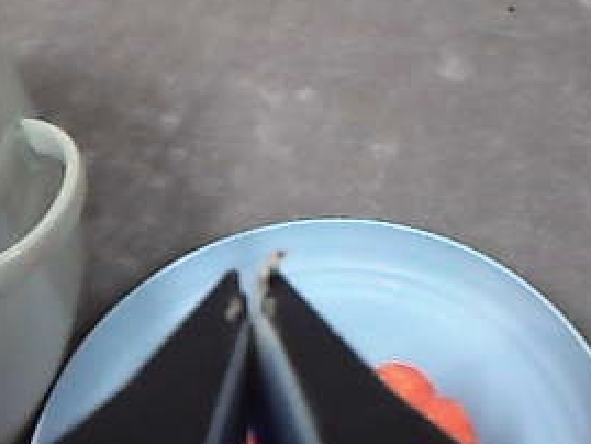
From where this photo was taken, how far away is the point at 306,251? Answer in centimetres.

40.8

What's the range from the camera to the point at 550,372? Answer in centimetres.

36.7

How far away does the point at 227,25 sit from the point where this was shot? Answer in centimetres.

54.5

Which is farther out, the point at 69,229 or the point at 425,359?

point at 425,359

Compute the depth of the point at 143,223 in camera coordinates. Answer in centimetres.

45.2

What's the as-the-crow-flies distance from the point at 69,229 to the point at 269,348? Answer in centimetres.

20.3

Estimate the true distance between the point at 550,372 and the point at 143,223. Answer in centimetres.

18.8

